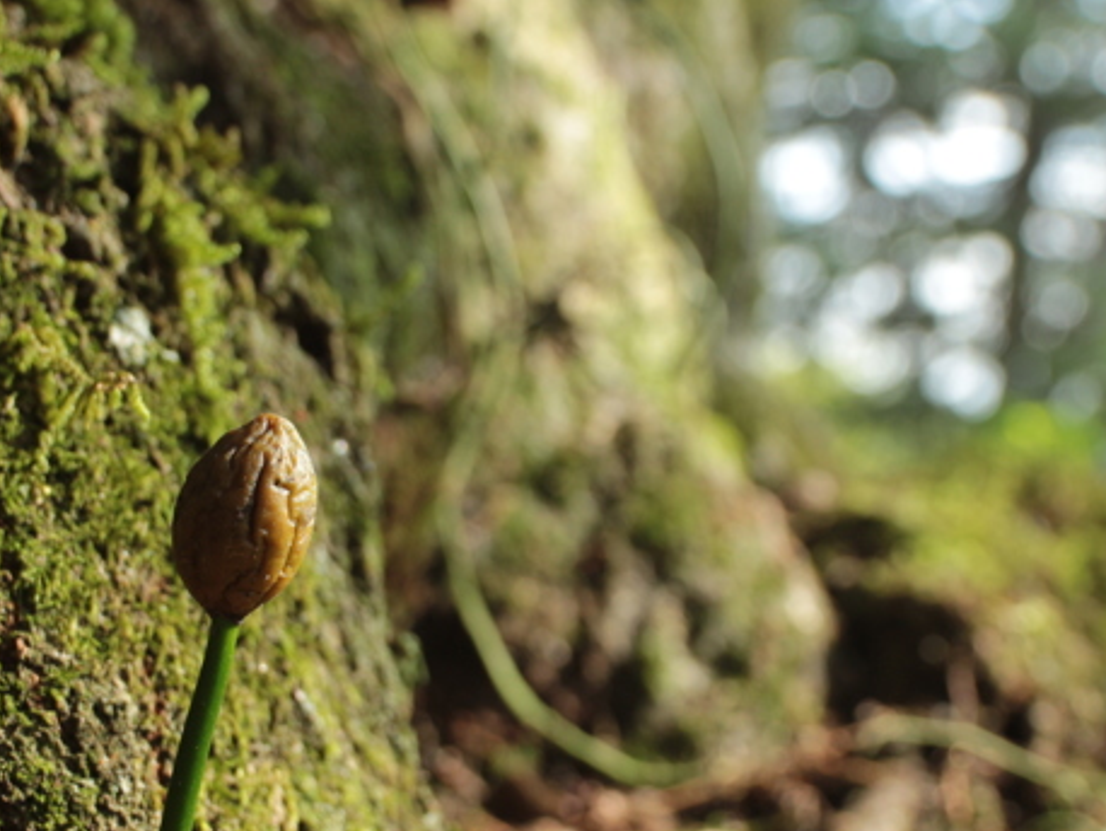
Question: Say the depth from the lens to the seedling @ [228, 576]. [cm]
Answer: Roughly 8.9 cm.

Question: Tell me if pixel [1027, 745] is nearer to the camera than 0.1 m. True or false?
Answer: false

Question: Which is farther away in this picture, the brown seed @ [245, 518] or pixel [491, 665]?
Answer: Probably pixel [491, 665].

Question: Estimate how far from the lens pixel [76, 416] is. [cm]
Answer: The depth is 11.8 cm.

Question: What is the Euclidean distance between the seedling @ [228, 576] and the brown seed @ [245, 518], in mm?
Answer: About 4 mm.

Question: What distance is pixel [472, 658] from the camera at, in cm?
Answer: Maybe 19.0 cm.

